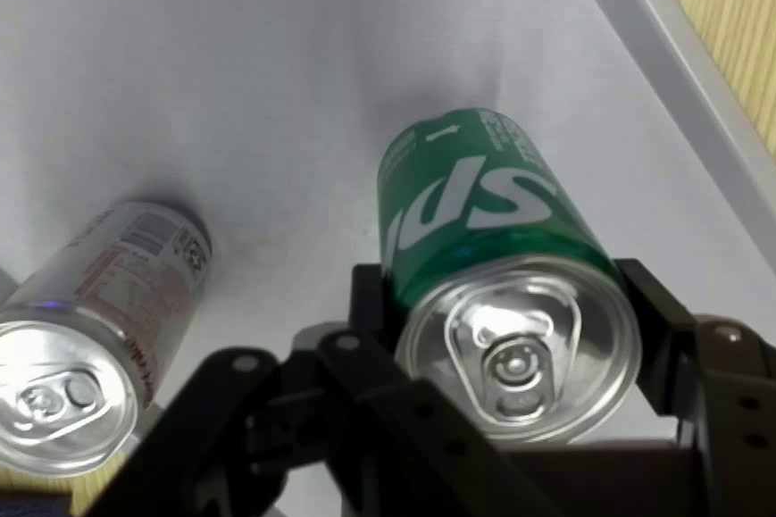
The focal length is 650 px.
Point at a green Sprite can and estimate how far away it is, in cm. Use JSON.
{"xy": [520, 337], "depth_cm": 14.0}
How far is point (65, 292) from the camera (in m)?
0.192
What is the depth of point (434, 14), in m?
0.253
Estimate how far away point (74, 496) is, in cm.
33.4
